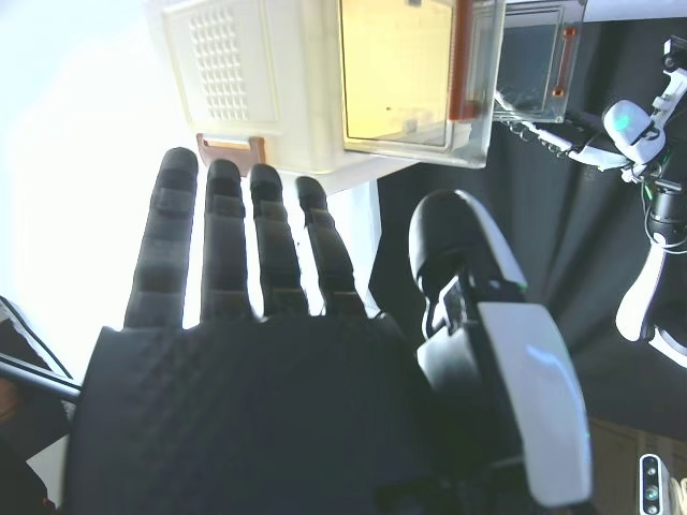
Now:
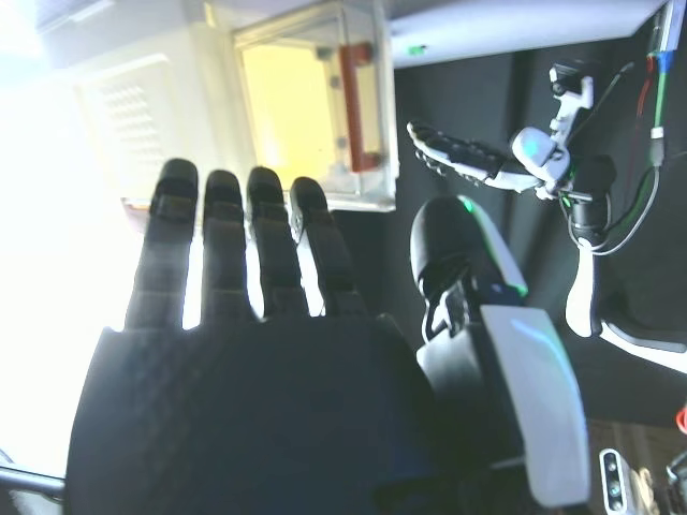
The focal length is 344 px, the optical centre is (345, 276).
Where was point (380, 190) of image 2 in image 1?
[473, 145]
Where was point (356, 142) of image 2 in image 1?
[459, 88]
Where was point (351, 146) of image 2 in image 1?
[452, 93]
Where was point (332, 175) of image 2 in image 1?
[422, 125]
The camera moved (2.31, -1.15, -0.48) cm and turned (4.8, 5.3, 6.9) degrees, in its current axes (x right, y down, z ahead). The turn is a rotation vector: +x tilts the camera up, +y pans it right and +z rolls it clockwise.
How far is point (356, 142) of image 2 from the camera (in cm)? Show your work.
In image 1: (459, 88)
Lens distortion: small
With the camera's turn undone = (459, 88) rotated by (-4.8, -5.3, -6.9) degrees = (401, 118)
Disparity in x = 401 - 356 = 45 px
Pixels from centre = 401 - 345 = 56 px
Depth = (focal length * move right - pixels from centre * move ahead) / disparity = (344 * 2.31 - 56 * (-0.48)) / 45 = (794.64 - (-26.88)) / 45 = 821.52 / 45 = 18.3 cm
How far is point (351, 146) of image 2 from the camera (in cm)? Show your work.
In image 1: (452, 93)
Lens distortion: small
With the camera's turn undone = (452, 93) rotated by (-4.8, -5.3, -6.9) degrees = (395, 123)
Disparity in x = 395 - 351 = 44 px
Pixels from centre = 395 - 345 = 50 px
Depth = (focal length * move right - pixels from centre * move ahead) / disparity = (344 * 2.31 - 50 * (-0.48)) / 44 = (794.64 - (-24)) / 44 = 818.64 / 44 = 18.6 cm
